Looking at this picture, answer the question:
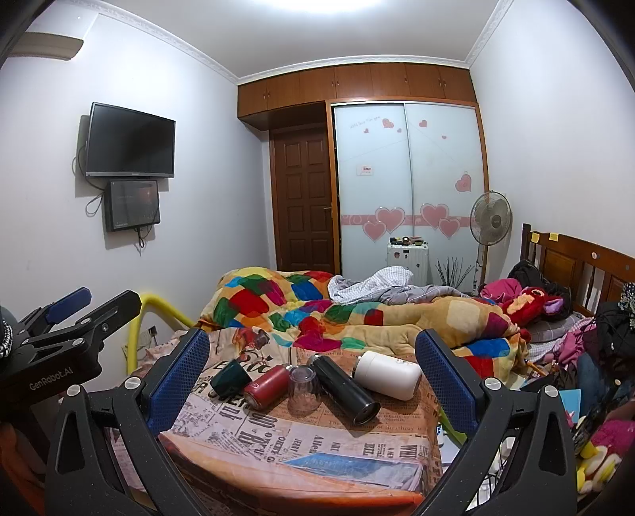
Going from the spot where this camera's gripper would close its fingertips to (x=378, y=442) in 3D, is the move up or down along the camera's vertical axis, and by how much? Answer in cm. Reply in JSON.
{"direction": "down", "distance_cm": 29.2}

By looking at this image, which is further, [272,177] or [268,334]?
[272,177]

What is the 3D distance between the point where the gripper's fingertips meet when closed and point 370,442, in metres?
0.384

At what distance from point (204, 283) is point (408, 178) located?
6.837 ft

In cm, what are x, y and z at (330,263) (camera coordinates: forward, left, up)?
(312.5, -26.5, -0.8)

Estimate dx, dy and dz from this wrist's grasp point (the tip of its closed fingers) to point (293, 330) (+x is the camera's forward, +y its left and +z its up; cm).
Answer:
(86.2, 6.8, -24.5)

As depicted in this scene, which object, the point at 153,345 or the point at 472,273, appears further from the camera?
the point at 472,273

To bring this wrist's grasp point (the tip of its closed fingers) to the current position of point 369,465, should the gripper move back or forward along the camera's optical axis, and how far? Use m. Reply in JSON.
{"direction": "forward", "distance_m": 0.172}

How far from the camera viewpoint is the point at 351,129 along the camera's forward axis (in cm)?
211.9

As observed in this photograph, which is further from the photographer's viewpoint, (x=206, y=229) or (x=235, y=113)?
(x=235, y=113)

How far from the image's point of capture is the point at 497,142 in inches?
58.04

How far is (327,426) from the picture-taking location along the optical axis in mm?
404

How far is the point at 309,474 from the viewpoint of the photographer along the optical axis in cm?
29.7

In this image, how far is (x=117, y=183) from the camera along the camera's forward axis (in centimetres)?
102.4

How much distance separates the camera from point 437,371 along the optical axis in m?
0.088

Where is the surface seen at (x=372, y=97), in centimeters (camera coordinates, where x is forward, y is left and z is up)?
(194.4, -61.3, 160.6)

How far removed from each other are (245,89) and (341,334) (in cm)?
276.1

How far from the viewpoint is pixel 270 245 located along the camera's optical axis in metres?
3.291

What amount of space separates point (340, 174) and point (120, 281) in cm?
205.0

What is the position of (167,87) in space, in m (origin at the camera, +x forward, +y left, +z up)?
(1.278, 1.090, 1.346)

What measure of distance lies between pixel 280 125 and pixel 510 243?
286.6cm

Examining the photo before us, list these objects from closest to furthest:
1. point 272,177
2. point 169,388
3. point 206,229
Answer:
point 169,388 < point 206,229 < point 272,177

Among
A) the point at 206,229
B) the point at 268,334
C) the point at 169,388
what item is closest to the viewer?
the point at 169,388

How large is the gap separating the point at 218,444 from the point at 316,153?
3.047m

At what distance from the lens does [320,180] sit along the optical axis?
115.05 inches

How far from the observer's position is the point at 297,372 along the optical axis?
466mm

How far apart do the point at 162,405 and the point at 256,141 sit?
128.21 inches
